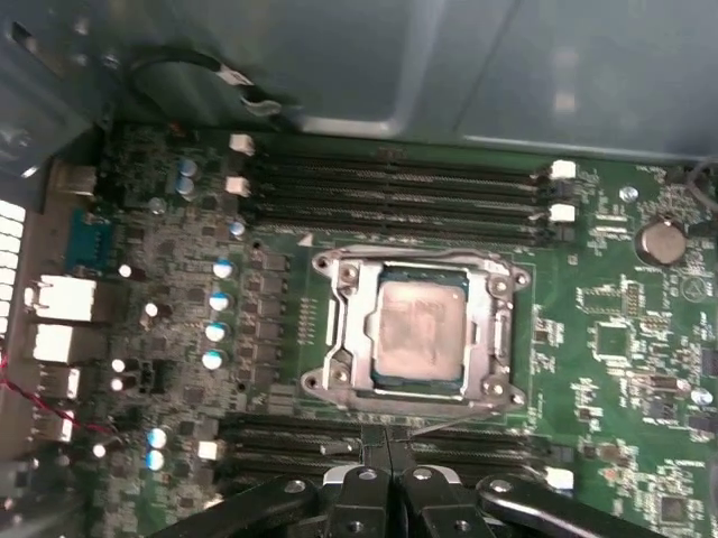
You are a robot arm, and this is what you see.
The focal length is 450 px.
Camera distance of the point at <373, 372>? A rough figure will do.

Maybe 200 mm.

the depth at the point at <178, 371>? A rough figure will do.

It's 204 mm away.

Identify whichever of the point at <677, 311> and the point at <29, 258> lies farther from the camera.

That's the point at <677, 311>.

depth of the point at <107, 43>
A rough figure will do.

That's 157 mm.

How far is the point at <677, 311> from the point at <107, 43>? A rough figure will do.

My estimate is 268 mm.

